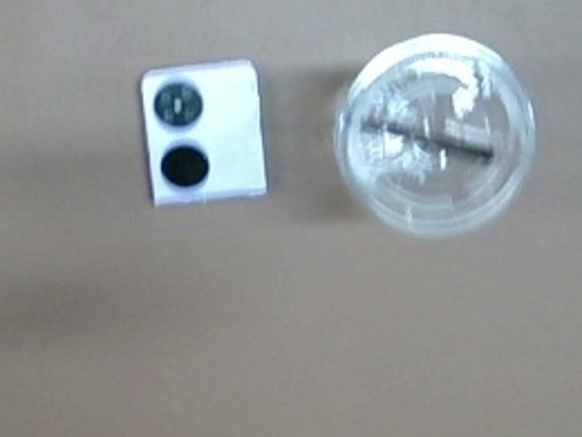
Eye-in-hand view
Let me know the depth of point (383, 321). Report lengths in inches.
About 23.7 inches
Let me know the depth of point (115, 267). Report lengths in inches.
About 22.6 inches
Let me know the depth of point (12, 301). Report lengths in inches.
About 22.5 inches
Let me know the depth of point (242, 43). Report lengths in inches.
About 22.0 inches
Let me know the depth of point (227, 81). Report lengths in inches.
About 22.0 inches
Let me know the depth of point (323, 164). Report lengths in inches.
About 22.7 inches
